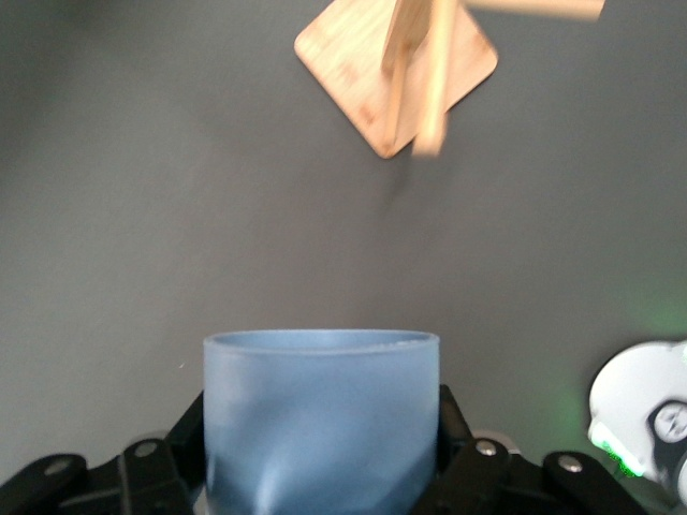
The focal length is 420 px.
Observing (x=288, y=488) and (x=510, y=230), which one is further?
(x=510, y=230)

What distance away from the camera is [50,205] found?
0.50 meters

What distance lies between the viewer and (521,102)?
459mm

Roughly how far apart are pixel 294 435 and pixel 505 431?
0.56m

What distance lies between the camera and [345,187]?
490mm

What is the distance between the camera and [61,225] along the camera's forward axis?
1.671ft

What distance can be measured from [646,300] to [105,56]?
70.7 centimetres

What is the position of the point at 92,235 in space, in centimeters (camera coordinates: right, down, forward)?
(-31.5, -2.9, 51.2)

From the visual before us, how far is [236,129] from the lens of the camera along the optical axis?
473 millimetres

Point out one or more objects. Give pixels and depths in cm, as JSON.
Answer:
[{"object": "cup", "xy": [322, 393], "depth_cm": 11.1}]

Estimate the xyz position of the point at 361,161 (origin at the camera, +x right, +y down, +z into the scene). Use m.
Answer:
(0.017, -0.113, 0.481)

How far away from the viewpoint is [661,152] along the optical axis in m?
0.47

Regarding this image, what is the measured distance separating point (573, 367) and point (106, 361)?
631 mm

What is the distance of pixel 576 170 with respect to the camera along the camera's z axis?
0.48 m

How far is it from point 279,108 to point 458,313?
331mm

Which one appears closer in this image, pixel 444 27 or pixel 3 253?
pixel 444 27

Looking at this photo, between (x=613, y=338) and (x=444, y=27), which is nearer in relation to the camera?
(x=444, y=27)

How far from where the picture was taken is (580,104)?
0.46 m
